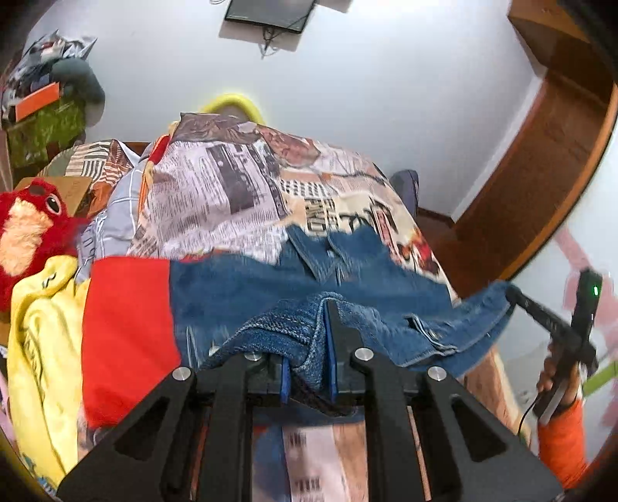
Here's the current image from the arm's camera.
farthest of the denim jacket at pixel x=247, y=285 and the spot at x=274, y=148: The spot at x=274, y=148.
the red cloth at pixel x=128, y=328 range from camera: 8.1 inches.
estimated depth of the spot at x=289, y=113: 46.7 inches.
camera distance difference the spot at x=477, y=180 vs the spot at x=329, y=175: 42.8 inches.
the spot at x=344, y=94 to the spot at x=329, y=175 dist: 33.3 inches.
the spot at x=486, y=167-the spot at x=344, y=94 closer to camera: The spot at x=344, y=94.
